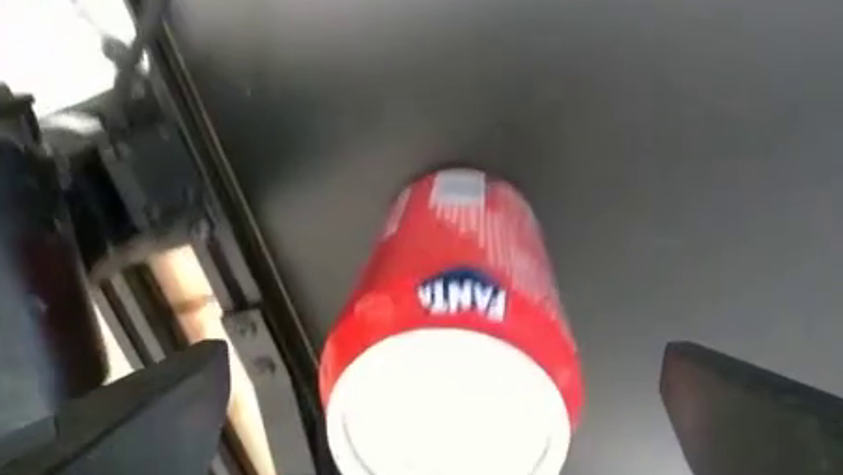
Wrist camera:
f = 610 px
Measured along the approach axis, the fingertips are short of the can @ (451, 367) by 2.1cm.
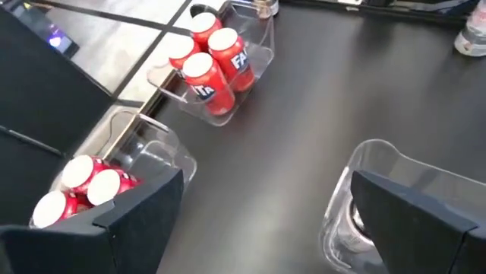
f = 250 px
Measured along the approach axis, the fingertips are short of the red soda can @ (206, 23) by 42.9cm.
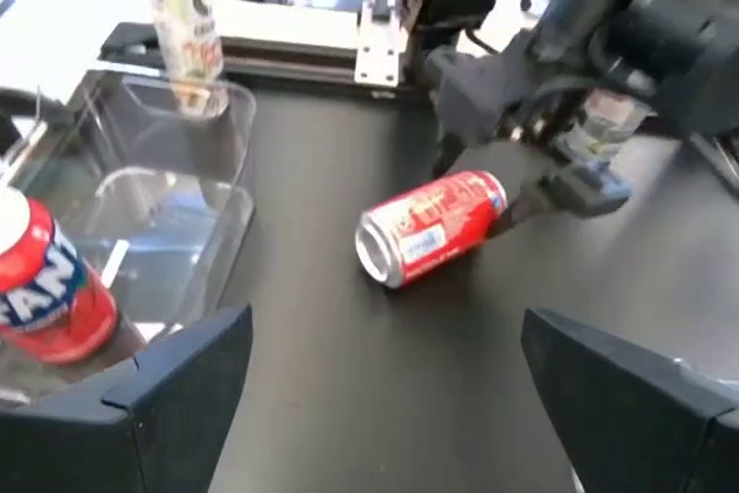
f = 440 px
Measured along the approach axis, the fingertips are short of the red soda can @ (11, 273) by 11.6cm.
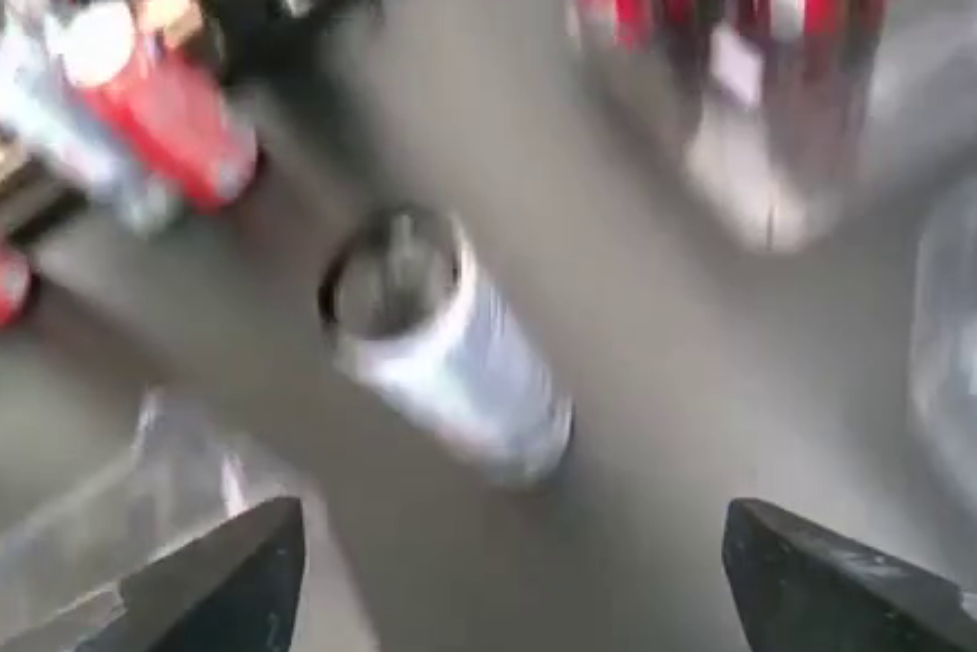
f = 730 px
Measured along the approach axis, the fingertips are short of the red can @ (153, 92) by 38.4cm.
